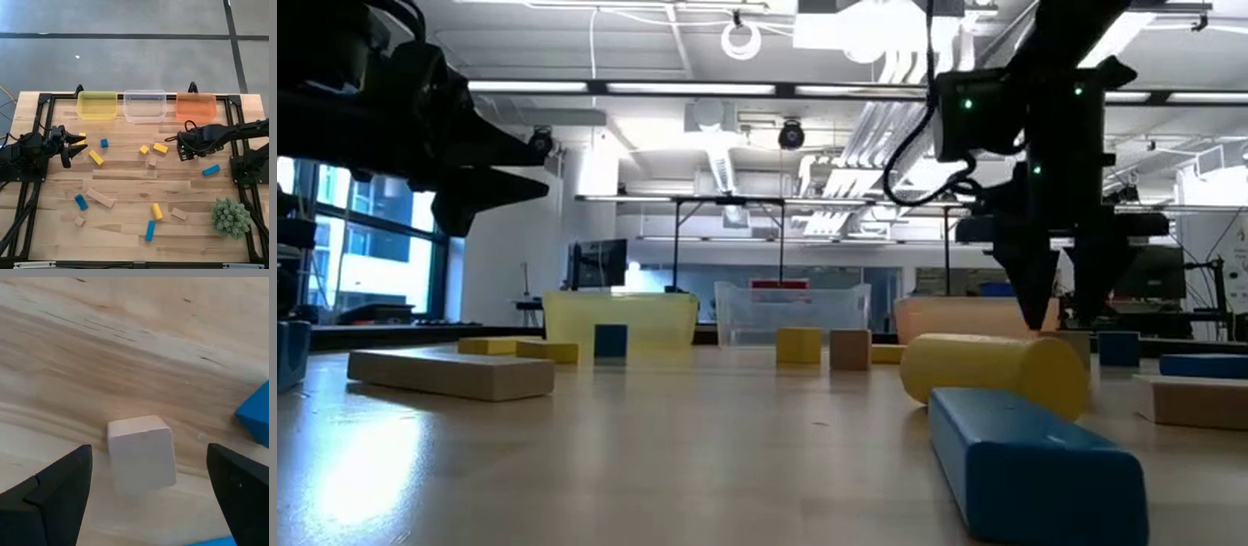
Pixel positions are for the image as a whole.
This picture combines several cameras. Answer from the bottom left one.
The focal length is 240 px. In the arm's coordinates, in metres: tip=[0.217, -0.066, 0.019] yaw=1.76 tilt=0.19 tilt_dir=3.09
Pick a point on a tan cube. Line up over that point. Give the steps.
Tan cube: pixel (140, 454)
Going straight down, the gripper lands at: (151, 447)
Error right in the image: about -0.005 m
Error up in the image: about -0.004 m
Image right, in the arm's axes = (cos(yaw), sin(yaw)) = (cos(1.76), sin(1.76)) = (-0.188, 0.982)
Image up, in the arm's axes = (-sin(yaw), cos(yaw)) = (-0.982, -0.188)
Move = error right * image right + error up * image up = -0.005 * (-0.188, 0.982) + (-0.004) * (-0.982, -0.188) = (0.005, -0.004) m
Target = tip + move = (0.217, -0.066) + (0.005, -0.004) = (0.222, -0.070) m
Distance to move = sqrt(0.005^2 + (-0.004)^2) = 0.006 m
Lined up before moving (within 0.02 m)? 0.006 < 0.02, so yes
